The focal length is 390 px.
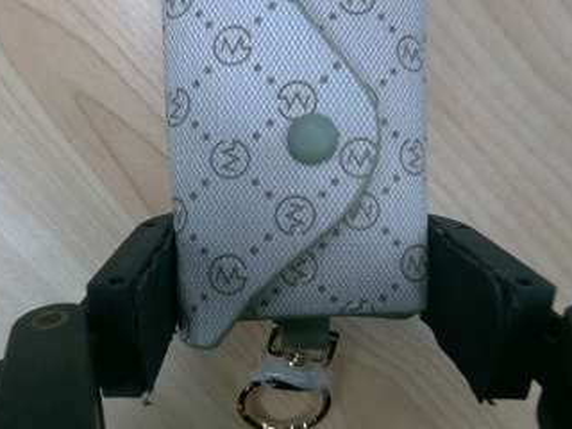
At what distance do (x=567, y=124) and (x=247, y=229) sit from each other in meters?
0.105

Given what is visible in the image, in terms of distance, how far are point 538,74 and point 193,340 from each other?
12.2cm

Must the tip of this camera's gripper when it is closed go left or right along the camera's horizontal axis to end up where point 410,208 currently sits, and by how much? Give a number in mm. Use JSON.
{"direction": "right", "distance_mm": 22}

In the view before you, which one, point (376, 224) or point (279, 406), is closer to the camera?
point (376, 224)

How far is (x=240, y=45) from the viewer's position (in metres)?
0.076

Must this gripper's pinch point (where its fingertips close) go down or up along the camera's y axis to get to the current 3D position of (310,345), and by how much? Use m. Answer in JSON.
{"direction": "down", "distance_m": 0.022}

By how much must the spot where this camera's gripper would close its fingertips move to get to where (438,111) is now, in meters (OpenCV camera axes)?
(0.042, -0.037, 0.004)

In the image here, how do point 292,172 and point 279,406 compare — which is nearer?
point 292,172

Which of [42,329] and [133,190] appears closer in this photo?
[42,329]

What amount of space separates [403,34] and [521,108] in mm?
61

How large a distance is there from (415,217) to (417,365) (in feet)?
0.202

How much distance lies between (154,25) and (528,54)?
0.109 meters

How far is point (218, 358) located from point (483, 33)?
124 mm

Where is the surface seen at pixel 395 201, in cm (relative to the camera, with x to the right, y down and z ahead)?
(2.3, -0.3, 8.1)

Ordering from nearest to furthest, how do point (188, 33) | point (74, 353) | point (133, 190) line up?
point (74, 353)
point (188, 33)
point (133, 190)

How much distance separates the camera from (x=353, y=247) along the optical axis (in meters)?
0.081

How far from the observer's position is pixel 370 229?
0.081m

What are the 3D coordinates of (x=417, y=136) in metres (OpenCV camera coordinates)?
(0.027, -0.016, 0.082)

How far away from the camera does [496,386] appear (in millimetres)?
71

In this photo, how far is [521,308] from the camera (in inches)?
2.61

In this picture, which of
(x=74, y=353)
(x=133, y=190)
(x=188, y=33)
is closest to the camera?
(x=74, y=353)

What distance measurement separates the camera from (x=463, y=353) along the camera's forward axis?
0.077 m

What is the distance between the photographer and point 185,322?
0.268 feet

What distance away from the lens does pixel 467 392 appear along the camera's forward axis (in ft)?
0.405

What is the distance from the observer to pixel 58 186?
0.360 ft

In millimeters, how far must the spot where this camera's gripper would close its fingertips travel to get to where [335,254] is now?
32

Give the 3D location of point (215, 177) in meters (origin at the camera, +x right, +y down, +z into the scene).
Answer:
(-0.014, -0.007, 0.078)
